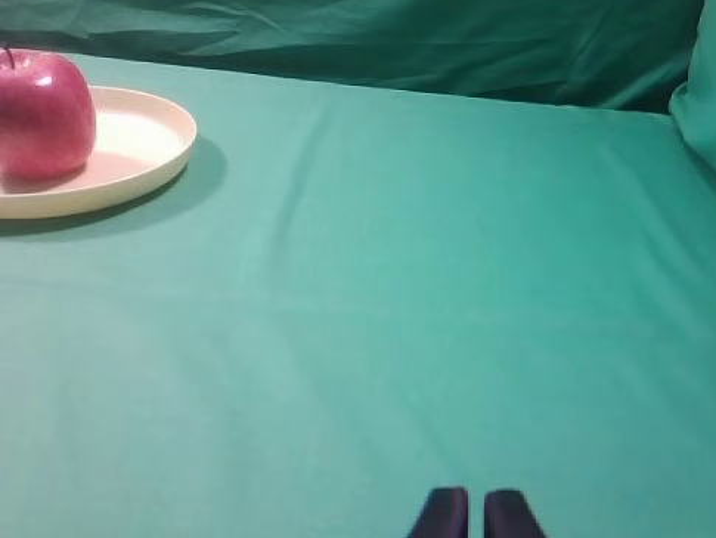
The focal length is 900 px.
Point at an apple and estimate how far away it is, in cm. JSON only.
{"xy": [47, 108], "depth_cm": 45.9}
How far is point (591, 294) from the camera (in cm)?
43.4
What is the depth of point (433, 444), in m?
0.330
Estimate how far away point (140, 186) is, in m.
0.471
